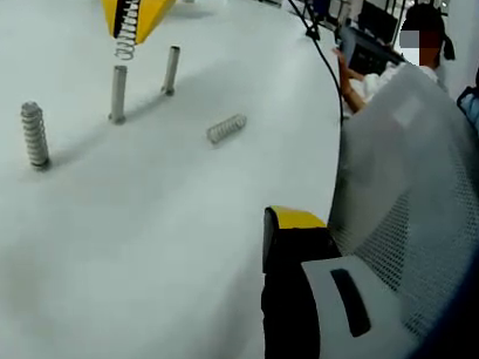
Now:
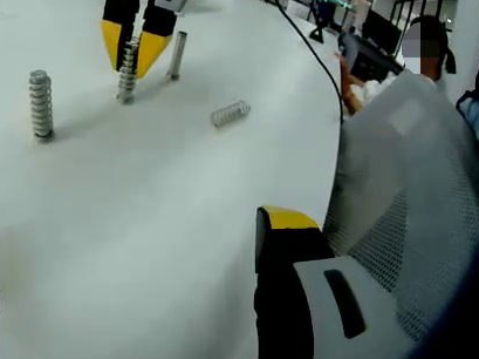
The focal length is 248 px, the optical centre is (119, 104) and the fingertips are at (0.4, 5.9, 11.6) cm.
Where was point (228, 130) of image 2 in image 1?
[225, 144]
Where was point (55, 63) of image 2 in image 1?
[49, 86]
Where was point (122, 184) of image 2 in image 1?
[118, 208]
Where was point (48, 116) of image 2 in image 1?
[43, 145]
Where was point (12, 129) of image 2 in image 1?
[8, 158]
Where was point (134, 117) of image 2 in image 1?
[128, 138]
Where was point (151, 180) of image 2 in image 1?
[147, 202]
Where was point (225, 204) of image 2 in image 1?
[225, 217]
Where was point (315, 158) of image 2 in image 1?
[316, 164]
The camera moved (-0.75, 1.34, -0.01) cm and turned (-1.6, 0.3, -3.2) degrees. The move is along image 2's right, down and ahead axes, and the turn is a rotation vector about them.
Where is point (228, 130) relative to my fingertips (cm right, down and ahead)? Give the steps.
Match in image 1: (225, 144)
Lens distortion: too large to triangulate
Depth ~ 23.3 cm
Right of the camera ~ 11.0 cm
Down from the camera ~ 2.7 cm
From the fingertips = (right, down, depth) - fingertips = (11.0, 2.7, 23.3) - (0.4, 5.9, 11.6) = (10.6, -3.2, 11.7) cm
Between the fingers? no
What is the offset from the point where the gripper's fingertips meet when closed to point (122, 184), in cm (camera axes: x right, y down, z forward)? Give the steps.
Match in image 1: (118, 208)
Lens distortion: too large to triangulate
Depth ~ 17.0 cm
Right of the camera ~ 0.2 cm
Down from the camera ~ 5.7 cm
From the fingertips = (right, down, depth) - fingertips = (0.2, 5.7, 17.0) - (0.4, 5.9, 11.6) = (-0.2, -0.2, 5.4) cm
Between the fingers? no
